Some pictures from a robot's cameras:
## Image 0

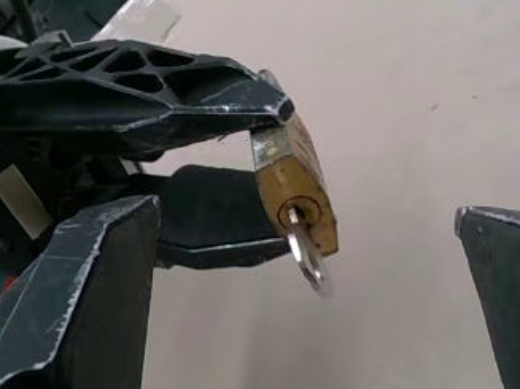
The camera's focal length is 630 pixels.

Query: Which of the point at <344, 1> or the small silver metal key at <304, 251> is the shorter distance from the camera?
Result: the small silver metal key at <304, 251>
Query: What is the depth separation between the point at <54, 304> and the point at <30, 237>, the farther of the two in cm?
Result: 8.4 centimetres
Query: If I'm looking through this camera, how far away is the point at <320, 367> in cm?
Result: 22.3 centimetres
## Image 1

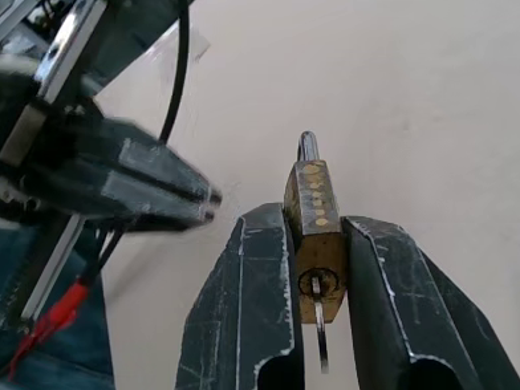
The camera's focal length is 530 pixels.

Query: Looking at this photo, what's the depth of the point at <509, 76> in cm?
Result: 24.6 centimetres
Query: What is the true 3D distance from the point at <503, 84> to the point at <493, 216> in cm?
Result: 7.4 centimetres
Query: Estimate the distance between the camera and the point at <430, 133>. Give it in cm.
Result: 25.7 centimetres
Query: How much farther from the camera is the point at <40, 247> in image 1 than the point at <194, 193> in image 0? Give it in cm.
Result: 3.0 centimetres
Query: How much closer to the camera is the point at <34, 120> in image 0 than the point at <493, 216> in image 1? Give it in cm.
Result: 7.2 centimetres
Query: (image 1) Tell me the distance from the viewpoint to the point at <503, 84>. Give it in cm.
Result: 24.6 centimetres
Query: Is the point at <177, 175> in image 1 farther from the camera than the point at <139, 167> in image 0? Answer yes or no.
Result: no
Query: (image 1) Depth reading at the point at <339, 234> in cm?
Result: 9.1 centimetres
